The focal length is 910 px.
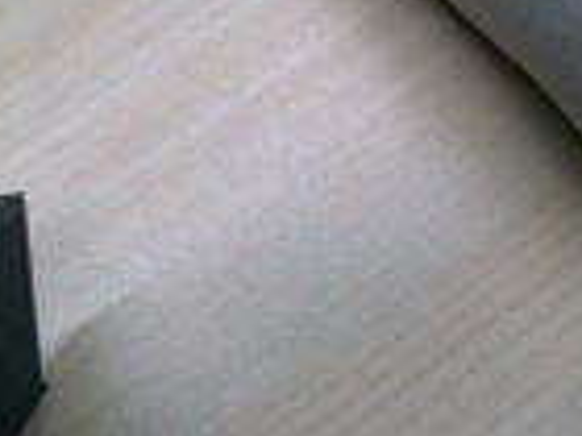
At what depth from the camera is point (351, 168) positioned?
117 mm

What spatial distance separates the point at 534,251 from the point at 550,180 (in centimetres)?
1.1

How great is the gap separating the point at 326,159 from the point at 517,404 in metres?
0.039

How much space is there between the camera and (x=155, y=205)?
0.380ft

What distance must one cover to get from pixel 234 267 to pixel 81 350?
0.021 metres

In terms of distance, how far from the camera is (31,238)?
116mm

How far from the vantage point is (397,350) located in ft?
0.349

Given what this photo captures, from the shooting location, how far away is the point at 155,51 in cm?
12.7

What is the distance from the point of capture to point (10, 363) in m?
0.085

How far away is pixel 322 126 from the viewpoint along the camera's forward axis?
120 mm

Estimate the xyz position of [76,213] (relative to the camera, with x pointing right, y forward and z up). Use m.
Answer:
(-0.027, 0.116, 0.001)

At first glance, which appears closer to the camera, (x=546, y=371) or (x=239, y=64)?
(x=546, y=371)

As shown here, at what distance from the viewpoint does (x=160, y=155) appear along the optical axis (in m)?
0.119

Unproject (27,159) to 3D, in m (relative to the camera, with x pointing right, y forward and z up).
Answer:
(-0.035, 0.119, 0.008)

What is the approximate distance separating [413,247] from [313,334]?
17mm

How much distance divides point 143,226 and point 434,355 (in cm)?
3.9

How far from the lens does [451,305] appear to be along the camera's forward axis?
0.109 metres

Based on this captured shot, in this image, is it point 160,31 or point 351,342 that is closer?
point 351,342

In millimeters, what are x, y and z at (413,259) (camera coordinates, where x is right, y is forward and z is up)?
(15, 111, -5)
